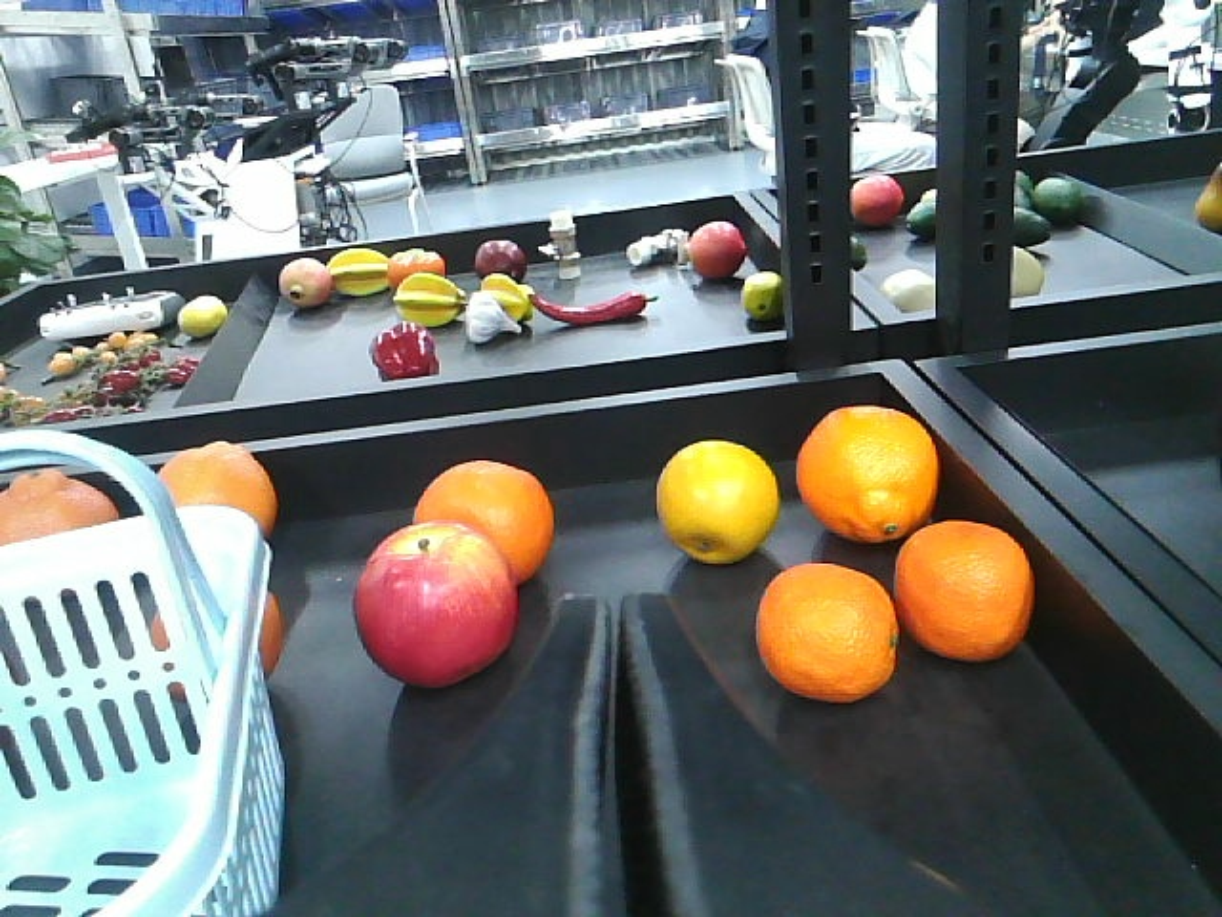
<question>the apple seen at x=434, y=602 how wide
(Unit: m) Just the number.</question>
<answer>0.091</answer>
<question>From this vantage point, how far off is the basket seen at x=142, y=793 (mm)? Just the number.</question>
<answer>504</answer>
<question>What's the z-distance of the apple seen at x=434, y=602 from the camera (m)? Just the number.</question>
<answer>0.529</answer>
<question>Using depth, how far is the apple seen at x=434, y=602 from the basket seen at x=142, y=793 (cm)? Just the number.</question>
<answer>17.8</answer>
